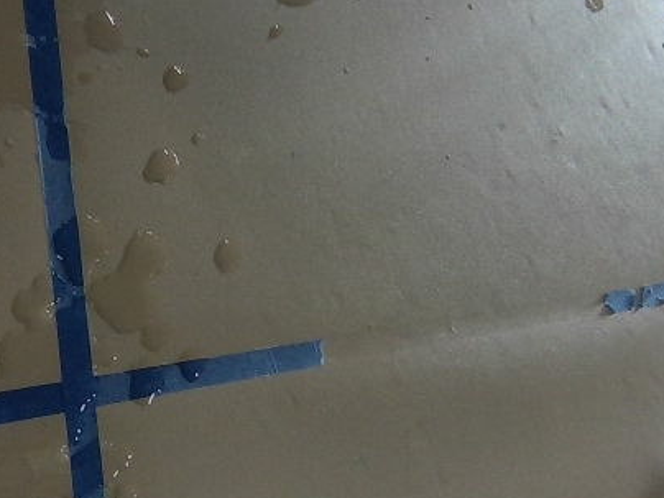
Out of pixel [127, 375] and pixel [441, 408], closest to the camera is pixel [127, 375].
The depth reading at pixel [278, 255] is 0.288 metres.
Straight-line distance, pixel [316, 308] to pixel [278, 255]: 0.025 metres.
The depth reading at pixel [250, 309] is 0.281 metres.
